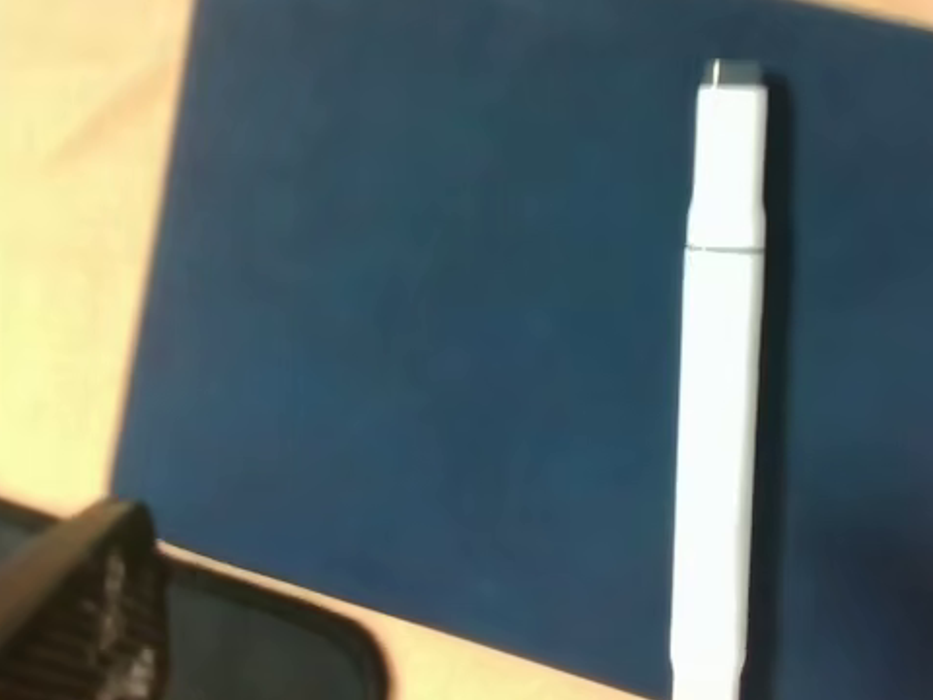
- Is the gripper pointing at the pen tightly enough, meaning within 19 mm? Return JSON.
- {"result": false}
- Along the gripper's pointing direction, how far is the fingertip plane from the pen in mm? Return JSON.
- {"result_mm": 107}
